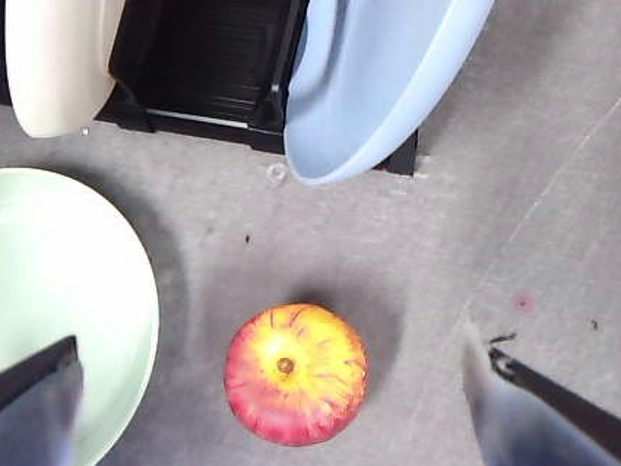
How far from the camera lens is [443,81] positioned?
23.8 cm

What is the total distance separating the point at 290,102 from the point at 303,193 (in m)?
0.054

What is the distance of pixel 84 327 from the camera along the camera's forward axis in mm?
389

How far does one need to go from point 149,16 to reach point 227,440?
0.798 ft

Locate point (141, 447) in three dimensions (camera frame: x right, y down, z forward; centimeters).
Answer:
(-9.7, 12.3, 37.5)

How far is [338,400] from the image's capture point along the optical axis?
308 millimetres

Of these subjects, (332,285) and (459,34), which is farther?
(332,285)

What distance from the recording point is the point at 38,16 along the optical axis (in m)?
0.249

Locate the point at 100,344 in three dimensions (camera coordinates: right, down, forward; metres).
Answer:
(-0.124, 0.066, 0.385)

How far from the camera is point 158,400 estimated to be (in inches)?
14.97

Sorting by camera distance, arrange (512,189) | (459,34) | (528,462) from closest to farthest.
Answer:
1. (528,462)
2. (459,34)
3. (512,189)

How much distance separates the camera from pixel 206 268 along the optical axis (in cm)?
39.4

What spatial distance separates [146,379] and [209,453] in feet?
0.184

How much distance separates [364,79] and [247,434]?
0.204 m

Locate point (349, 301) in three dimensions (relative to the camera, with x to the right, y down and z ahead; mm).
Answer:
(23, 39, 379)

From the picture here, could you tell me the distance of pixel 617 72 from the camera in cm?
38.6

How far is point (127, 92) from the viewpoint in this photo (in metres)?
0.373

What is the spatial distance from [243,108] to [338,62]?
65 millimetres

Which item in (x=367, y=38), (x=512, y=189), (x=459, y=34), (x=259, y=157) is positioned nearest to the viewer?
(x=459, y=34)

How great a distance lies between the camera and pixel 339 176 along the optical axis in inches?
11.19

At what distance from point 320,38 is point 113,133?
14.6 cm

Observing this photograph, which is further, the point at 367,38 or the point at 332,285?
the point at 332,285
